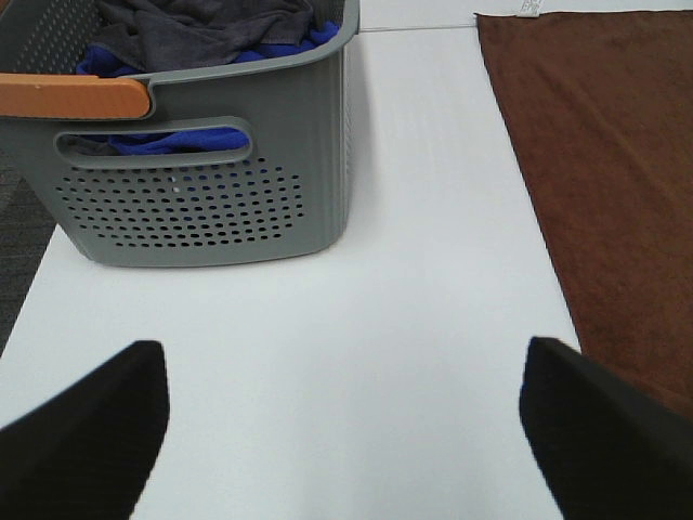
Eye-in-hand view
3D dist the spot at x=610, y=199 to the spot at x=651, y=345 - 146 mm
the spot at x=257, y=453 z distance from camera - 354 mm
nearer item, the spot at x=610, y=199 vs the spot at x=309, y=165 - The spot at x=309, y=165
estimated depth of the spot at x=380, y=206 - 490 mm
